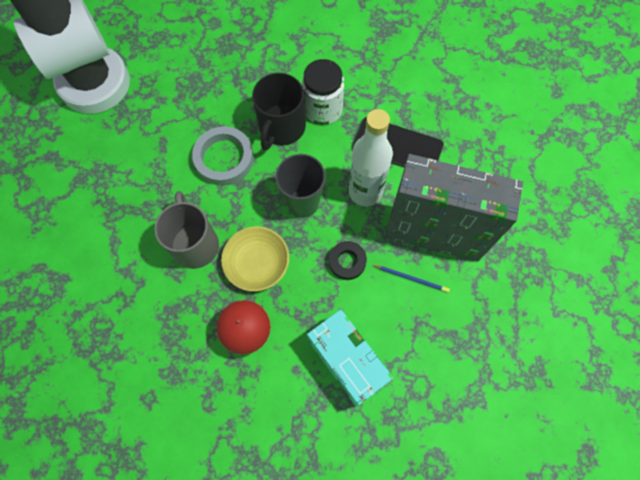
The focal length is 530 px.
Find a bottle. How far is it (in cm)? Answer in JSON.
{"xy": [371, 161], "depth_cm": 77.1}
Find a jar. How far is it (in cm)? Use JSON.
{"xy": [323, 91], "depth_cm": 87.1}
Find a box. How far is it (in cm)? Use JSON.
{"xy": [452, 208], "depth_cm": 71.9}
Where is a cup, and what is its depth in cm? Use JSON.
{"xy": [301, 183], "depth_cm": 90.3}
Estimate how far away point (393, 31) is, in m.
1.035
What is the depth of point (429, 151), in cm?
93.9
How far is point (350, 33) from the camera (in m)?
1.035
